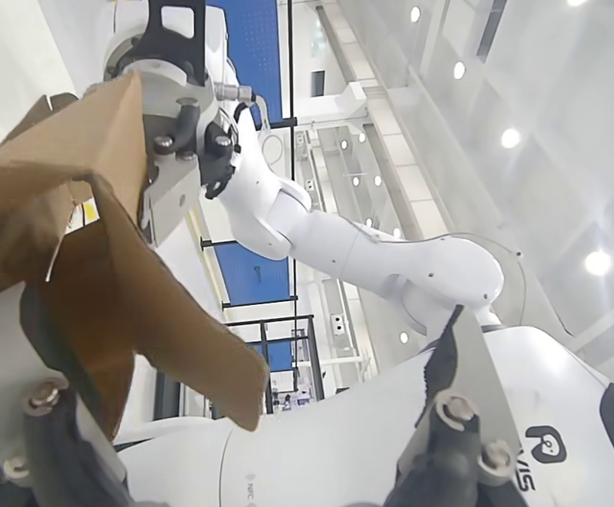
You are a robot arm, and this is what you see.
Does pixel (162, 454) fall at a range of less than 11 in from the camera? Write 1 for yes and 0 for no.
0
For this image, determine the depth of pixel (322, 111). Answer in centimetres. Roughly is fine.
Approximately 638 cm.
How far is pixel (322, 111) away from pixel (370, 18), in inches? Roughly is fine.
I'd say 68 in.
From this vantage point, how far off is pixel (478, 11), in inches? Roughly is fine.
194 in, roughly.
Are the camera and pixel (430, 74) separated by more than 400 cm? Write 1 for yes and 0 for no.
1
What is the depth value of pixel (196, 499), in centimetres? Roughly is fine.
40 cm.
